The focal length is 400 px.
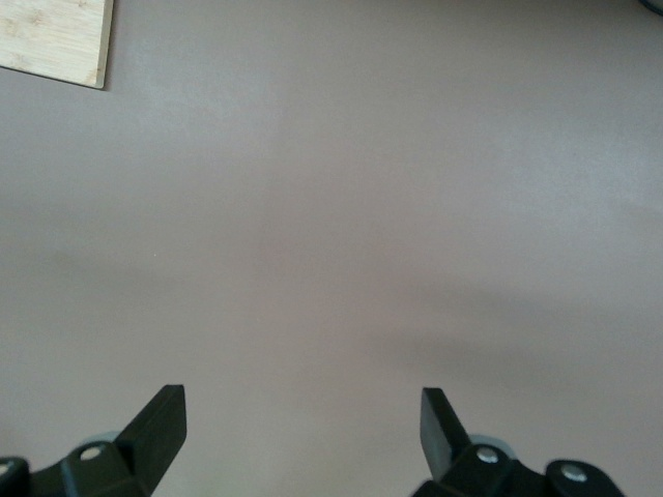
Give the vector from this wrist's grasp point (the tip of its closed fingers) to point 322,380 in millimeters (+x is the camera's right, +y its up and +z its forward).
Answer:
(-6, -132, 424)

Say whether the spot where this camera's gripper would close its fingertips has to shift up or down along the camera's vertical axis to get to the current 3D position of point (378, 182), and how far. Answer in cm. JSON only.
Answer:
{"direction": "up", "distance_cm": 14.9}

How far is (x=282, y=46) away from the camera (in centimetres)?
50.5

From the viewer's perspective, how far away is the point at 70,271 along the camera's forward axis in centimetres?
56.7

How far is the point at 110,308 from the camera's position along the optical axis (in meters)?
0.57

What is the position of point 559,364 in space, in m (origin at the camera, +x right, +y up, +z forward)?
(0.326, -0.166, 0.574)

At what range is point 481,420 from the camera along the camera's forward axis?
0.59 metres

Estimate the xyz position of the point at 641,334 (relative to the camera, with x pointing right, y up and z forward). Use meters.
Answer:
(0.436, -0.120, 0.563)

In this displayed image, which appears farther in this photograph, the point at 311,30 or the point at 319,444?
the point at 319,444

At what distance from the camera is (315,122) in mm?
521

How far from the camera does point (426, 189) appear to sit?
1.750ft

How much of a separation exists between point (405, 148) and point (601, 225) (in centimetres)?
28.5

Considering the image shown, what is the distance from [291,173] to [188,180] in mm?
141

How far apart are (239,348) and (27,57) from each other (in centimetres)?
47.0

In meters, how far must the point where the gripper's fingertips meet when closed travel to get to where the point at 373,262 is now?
0.40

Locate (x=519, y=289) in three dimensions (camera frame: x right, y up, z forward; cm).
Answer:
(25.8, -5.5, 55.5)

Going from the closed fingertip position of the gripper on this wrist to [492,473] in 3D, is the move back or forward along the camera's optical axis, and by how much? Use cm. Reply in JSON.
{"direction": "back", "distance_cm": 6.7}

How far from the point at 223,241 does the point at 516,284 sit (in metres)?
0.41

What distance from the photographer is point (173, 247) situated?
1.827ft

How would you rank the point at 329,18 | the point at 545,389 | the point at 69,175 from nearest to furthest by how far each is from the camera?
the point at 329,18
the point at 69,175
the point at 545,389

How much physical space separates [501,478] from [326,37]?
1.712 ft

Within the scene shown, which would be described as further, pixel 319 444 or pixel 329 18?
pixel 319 444

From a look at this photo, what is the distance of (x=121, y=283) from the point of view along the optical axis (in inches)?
22.37

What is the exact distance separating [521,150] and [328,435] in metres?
0.49

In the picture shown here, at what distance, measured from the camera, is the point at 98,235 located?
55.6 cm

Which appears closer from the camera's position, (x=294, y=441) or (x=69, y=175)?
(x=69, y=175)

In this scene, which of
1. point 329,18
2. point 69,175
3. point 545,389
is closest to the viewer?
point 329,18
